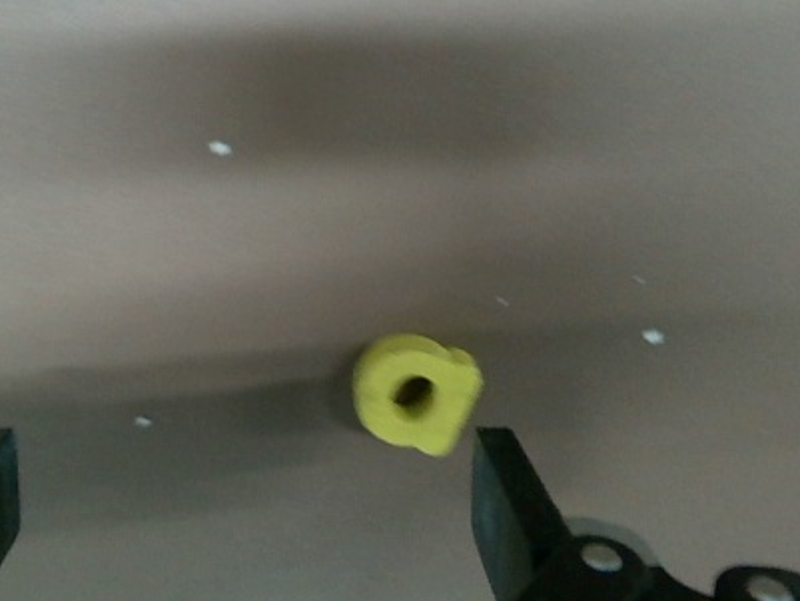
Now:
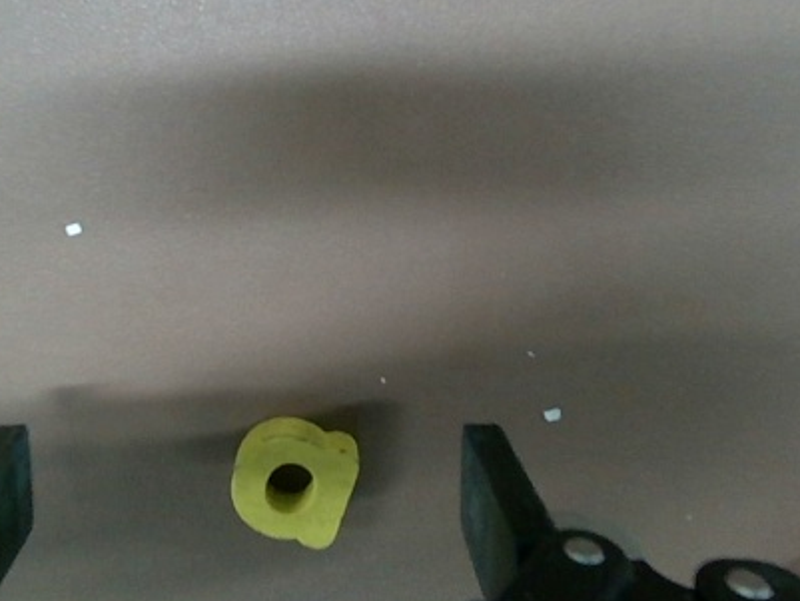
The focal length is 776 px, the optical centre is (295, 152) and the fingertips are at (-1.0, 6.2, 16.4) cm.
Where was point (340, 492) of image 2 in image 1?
[458, 402]
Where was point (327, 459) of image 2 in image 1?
[449, 371]
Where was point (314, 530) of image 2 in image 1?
[431, 438]
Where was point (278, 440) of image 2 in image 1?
[405, 353]
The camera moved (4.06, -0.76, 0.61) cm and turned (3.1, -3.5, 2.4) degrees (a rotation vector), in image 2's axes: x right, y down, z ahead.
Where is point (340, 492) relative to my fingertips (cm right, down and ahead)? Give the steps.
Match in image 1: (458, 402)
Lens distortion: small
Corrected for the turn = (458, 402) rotated by (-3.1, 3.5, -2.4) degrees = (524, 445)
Shift in x = 524 − 340 = 184 px
Pixels from centre = 524 − 295 = 229 px
Depth = (focal length × move right − pixels from centre × move ahead) ÷ shift = (776 × 4.06 − 229 × 0.61) ÷ 184 = (3150.56 − 139.69) ÷ 184 = 3010.87 ÷ 184 = 16.4 cm
Right of the camera = (x − centre x) × depth ÷ focal length = (340 − 295) × 16.4 ÷ 776 = 1.0 cm
Down from the camera = (y − centre y) × depth ÷ focal length = (492 − 152) × 16.4 ÷ 776 = 7.2 cm
From the fingertips = (right, down, depth) − fingertips = (1.0, 7.2, 16.4) − (-1.0, 6.2, 16.4) = (2.0, 1.0, 0.0) cm
Is that point where the fingertips would close? maybe
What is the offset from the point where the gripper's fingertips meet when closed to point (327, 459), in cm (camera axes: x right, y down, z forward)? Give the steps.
Match in image 1: (449, 371)
Lens distortion: small
Corrected for the turn = (449, 371) rotated by (-3.1, 3.5, -2.4) degrees = (512, 413)
Shift in x = 512 − 327 = 185 px
Pixels from centre = 512 − 295 = 217 px
Depth = (focal length × move right − pixels from centre × move ahead) ÷ shift = (776 × 4.06 − 217 × 0.61) ÷ 185 = (3150.56 − 132.37) ÷ 185 = 3018.19 ÷ 185 = 16.3 cm
Right of the camera = (x − centre x) × depth ÷ focal length = (327 − 295) × 16.3 ÷ 776 = 0.7 cm
Down from the camera = (y − centre y) × depth ÷ focal length = (459 − 152) × 16.3 ÷ 776 = 6.4 cm
From the fingertips = (right, down, depth) − fingertips = (0.7, 6.4, 16.3) − (-1.0, 6.2, 16.4) = (1.7, 0.2, -0.1) cm
Is that point where the fingertips would close? yes
